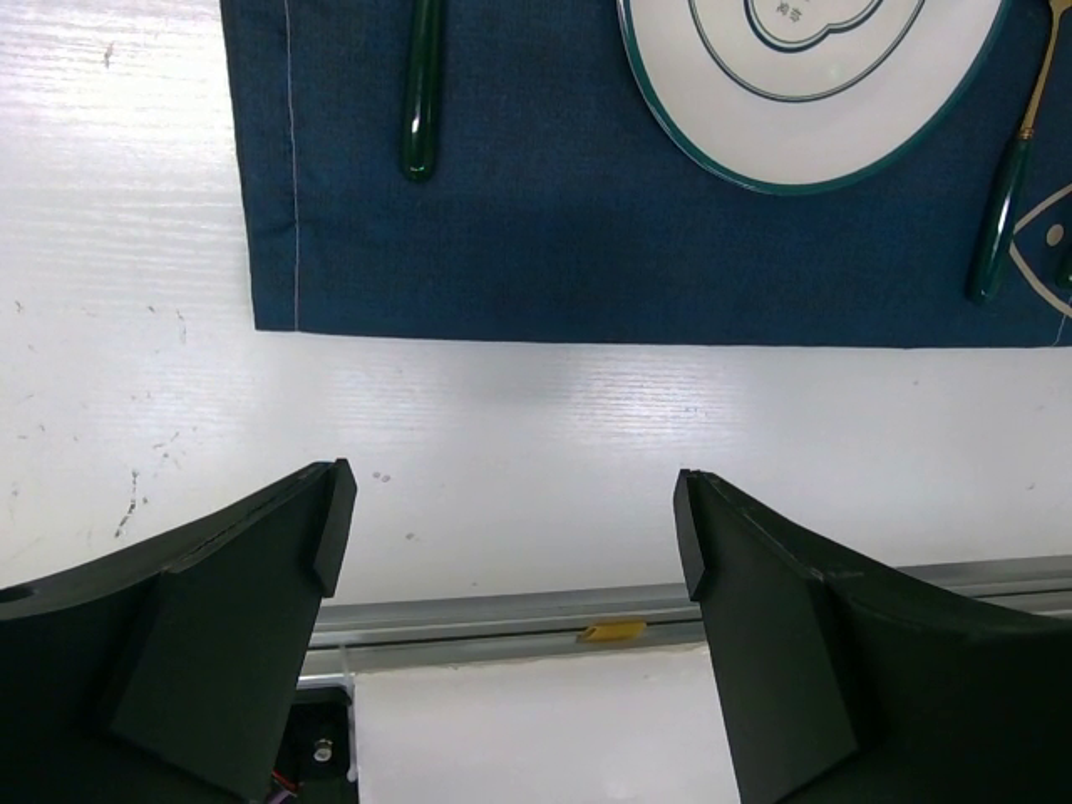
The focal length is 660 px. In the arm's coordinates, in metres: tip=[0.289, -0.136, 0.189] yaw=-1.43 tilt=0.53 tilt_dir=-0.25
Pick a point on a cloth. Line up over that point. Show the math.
Cloth: pixel (563, 225)
Where the gripper would land: (445, 301)
Offset right in the picture ≈ 0.056 m
Offset up in the picture ≈ 0.033 m
Picture right, in the arm's axes = (cos(yaw), sin(yaw)) = (cos(-1.43), sin(-1.43)) = (0.140, -0.990)
Picture up, in the arm's axes = (-sin(yaw), cos(yaw)) = (0.990, 0.140)
Move = offset right * picture right + offset up * picture up = 0.056 * (0.140, -0.990) + 0.033 * (0.990, 0.140) = (0.041, -0.051) m
Goal = tip + move = (0.289, -0.136) + (0.041, -0.051) = (0.330, -0.187) m
Length of the move = sqrt(0.041^2 + (-0.051)^2) = 0.065 m
Lined up to begin with (within 0.02 m)? 0.065 >= 0.02, so no
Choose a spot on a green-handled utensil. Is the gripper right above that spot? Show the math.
Green-handled utensil: pixel (995, 235)
Where the gripper would land: (445, 301)
Offset right in the picture ≈ 0.287 m
Offset up in the picture ≈ 0.026 m
Picture right, in the arm's axes = (cos(yaw), sin(yaw)) = (cos(-1.43), sin(-1.43)) = (0.140, -0.990)
Picture up, in the arm's axes = (-sin(yaw), cos(yaw)) = (0.990, 0.140)
Move = offset right * picture right + offset up * picture up = 0.287 * (0.140, -0.990) + 0.026 * (0.990, 0.140) = (0.066, -0.280) m
Goal = tip + move = (0.289, -0.136) + (0.066, -0.280) = (0.355, -0.416) m
Length of the move = sqrt(0.066^2 + (-0.280)^2) = 0.288 m
Lined up (within 0.02 m)? 0.288 >= 0.02, so no
